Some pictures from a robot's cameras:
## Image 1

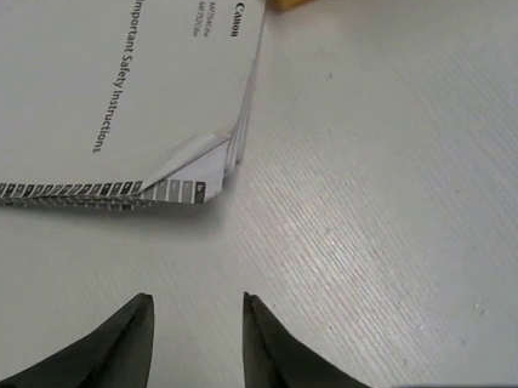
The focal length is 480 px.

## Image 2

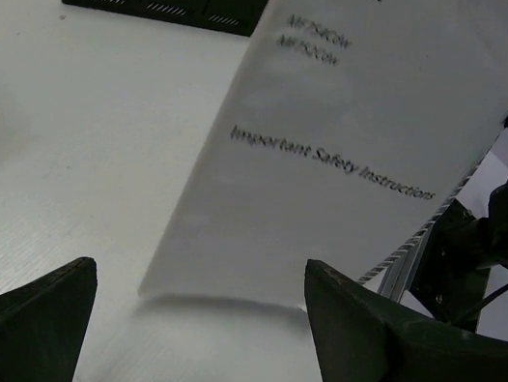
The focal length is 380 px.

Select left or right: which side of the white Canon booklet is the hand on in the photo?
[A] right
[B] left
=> B
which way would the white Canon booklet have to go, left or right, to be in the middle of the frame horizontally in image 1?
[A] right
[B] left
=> A
